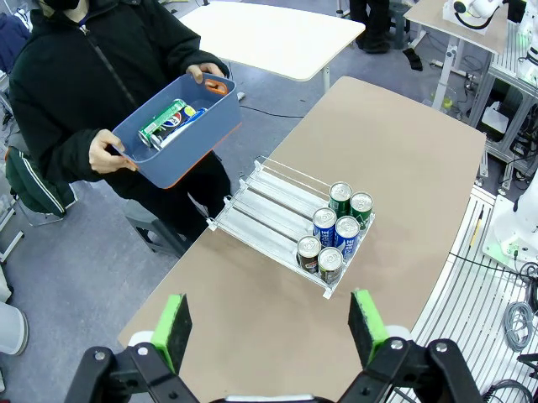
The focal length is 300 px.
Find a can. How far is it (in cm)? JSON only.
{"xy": [346, 231], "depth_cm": 61.5}
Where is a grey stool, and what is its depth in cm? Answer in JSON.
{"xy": [143, 220], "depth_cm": 146.8}
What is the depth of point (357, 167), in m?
0.860
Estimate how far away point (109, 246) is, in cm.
190.4
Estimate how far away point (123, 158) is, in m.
0.602
